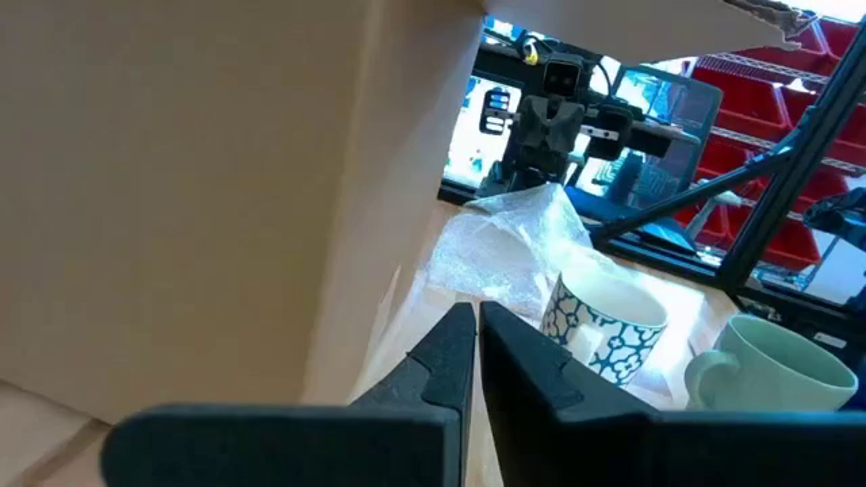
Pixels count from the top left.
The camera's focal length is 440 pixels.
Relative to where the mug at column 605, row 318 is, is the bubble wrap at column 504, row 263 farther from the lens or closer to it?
Farther
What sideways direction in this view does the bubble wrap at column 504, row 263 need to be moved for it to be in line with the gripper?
Left
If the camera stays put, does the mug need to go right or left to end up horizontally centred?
Left
